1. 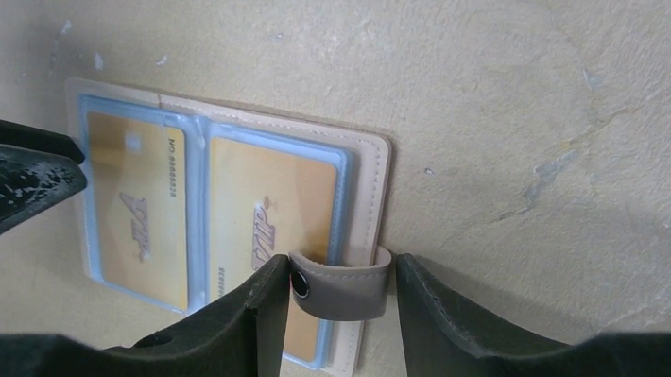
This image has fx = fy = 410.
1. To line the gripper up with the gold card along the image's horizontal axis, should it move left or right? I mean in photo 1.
Left.
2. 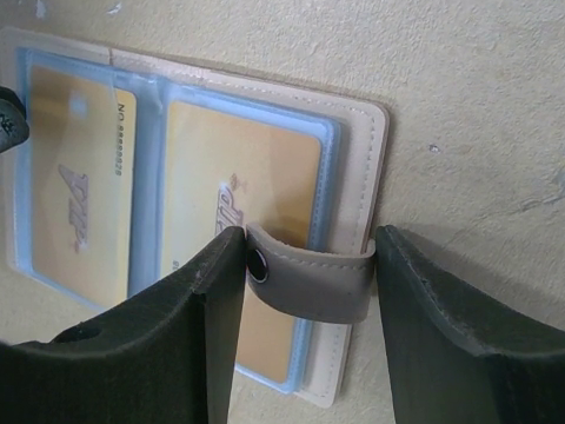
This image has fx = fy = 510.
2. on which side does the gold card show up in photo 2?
Left.
